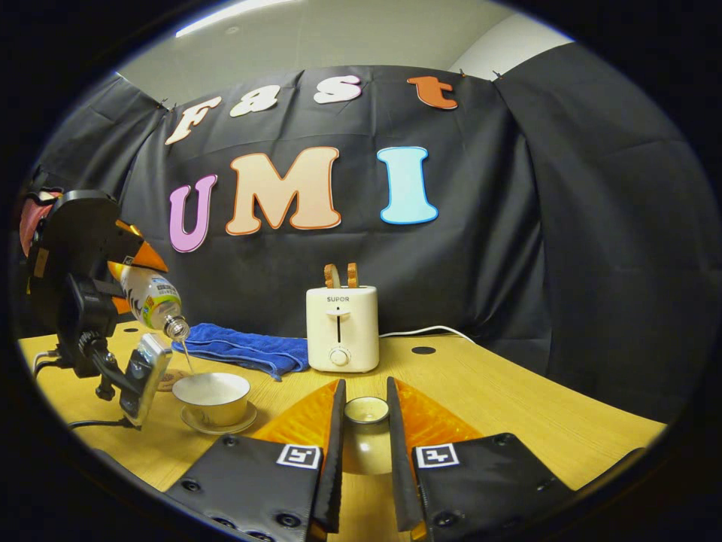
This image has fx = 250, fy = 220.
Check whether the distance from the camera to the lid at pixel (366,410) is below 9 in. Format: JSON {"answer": true}
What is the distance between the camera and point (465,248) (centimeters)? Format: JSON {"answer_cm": 65.3}
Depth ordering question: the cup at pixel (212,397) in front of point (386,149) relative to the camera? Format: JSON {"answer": true}
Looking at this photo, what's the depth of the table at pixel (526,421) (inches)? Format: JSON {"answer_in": 7.1}
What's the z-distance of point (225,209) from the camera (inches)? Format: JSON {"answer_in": 29.2}
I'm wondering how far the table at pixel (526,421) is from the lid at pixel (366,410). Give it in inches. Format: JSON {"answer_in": 9.1}
